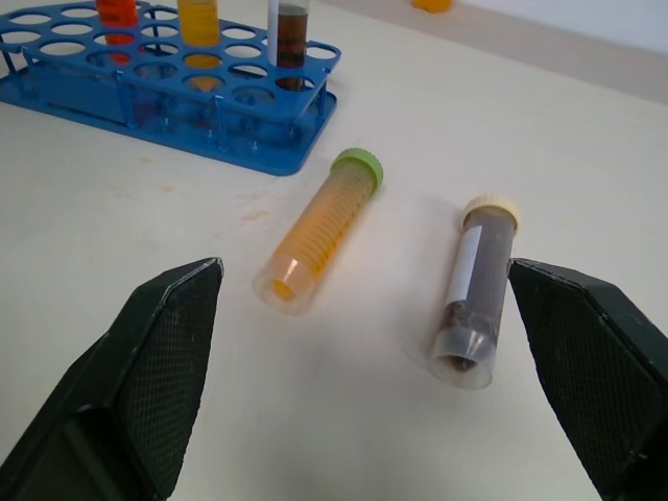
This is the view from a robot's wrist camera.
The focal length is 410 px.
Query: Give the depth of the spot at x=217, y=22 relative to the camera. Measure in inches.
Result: Maybe 11.9 in.
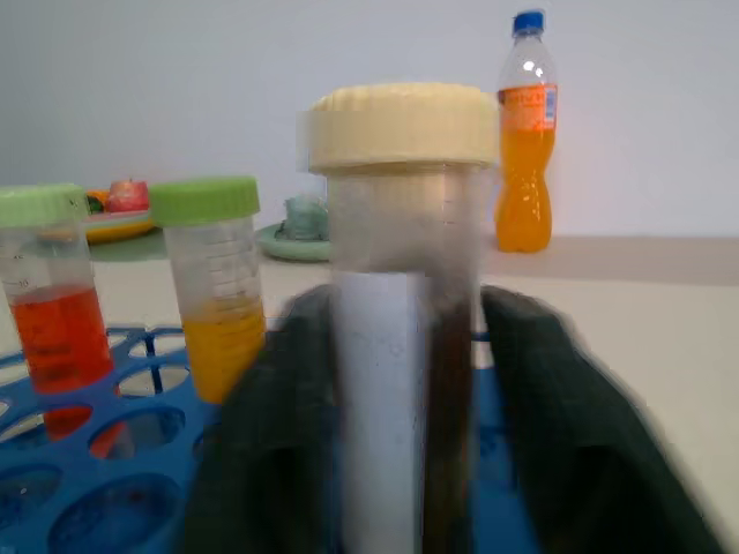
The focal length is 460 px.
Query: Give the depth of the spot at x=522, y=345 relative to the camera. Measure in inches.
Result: Maybe 2.9 in.
